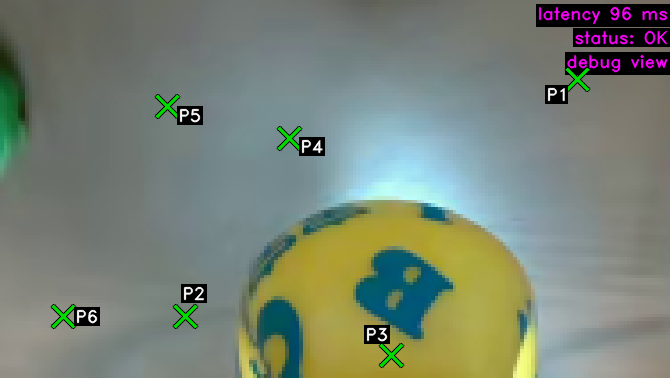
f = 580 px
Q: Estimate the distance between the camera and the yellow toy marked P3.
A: About 7.4 cm
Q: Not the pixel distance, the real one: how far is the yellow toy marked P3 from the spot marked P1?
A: About 16.9 cm
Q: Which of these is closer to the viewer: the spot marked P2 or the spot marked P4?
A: The spot marked P4
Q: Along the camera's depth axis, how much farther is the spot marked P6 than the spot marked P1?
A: About 5.1 cm
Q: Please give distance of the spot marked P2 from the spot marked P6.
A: About 5.2 cm
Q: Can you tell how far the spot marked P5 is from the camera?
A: About 21.7 cm
